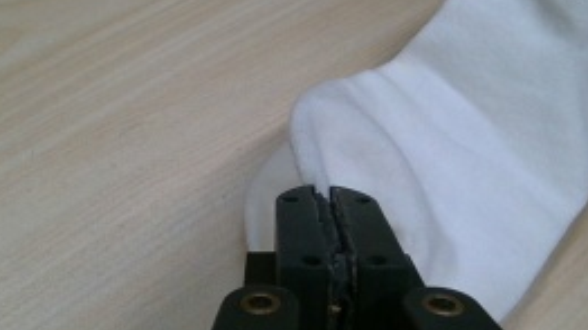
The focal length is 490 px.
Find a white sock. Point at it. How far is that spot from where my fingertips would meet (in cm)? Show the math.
Where the fingertips would meet: pixel (322, 236), depth ≈ 11.4 cm
White sock: pixel (476, 133), depth ≈ 16.7 cm
Ahead = object depth - fingertip depth = 16.7 - 11.4 = 5.3 cm
Right of the fingertips ≈ 5.8 cm
Down from the fingertips ≈ -3.2 cm
Distance = √(ahead² + right² + down²) = √(5.3² + 5.8² + (-3.2)²) = 8.5 cm
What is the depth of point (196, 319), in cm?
13.7
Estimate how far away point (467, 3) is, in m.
0.169
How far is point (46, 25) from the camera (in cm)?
17.9
